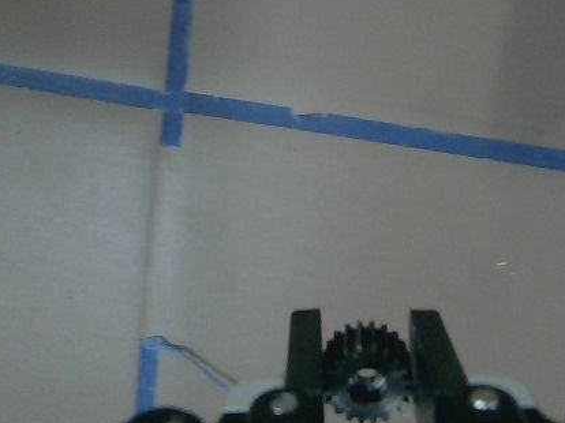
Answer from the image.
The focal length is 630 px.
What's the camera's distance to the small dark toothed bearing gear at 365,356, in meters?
approximately 0.134 meters
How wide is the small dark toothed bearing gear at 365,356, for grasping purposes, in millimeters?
approximately 17 millimeters
